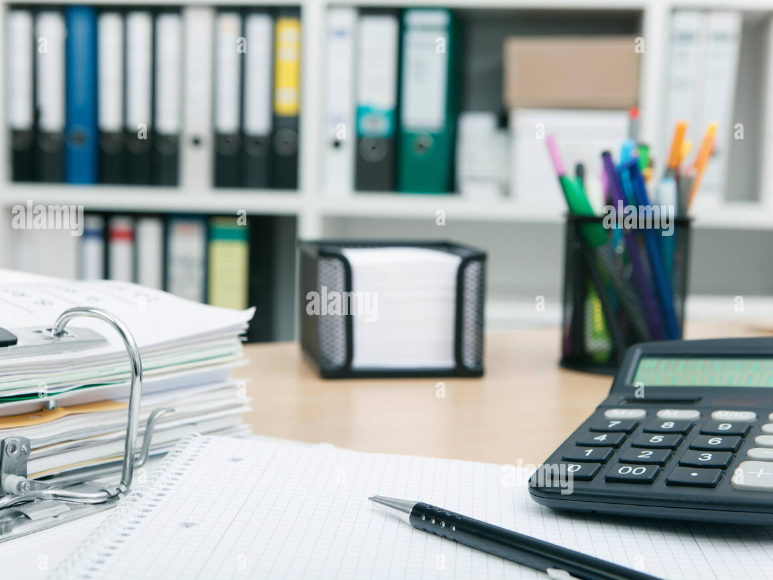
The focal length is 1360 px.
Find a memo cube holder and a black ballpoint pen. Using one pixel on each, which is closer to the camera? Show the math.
Memo cube holder: pixel (339, 329), depth ≈ 85.2 cm
Black ballpoint pen: pixel (549, 559), depth ≈ 51.7 cm
Compare the depths: 51.7 < 85.2
Answer: black ballpoint pen
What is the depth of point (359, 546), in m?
0.536
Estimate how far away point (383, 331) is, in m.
0.860
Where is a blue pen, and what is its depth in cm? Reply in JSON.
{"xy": [654, 253], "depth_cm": 82.7}
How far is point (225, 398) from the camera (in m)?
0.681
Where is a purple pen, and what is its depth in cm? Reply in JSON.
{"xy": [635, 257], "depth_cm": 82.8}
